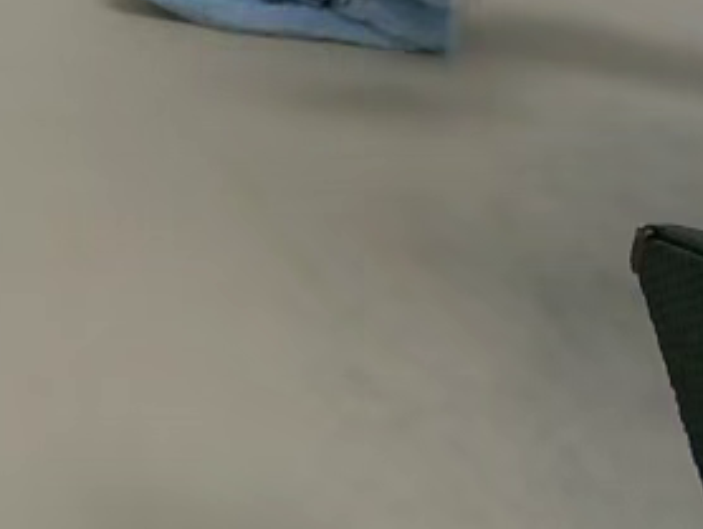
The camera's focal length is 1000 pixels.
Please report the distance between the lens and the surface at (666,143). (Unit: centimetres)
It's 39.8 centimetres away.
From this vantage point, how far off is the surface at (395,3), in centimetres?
Close to 41.9 centimetres.
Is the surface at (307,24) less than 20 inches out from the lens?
yes
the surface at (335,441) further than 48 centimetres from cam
no
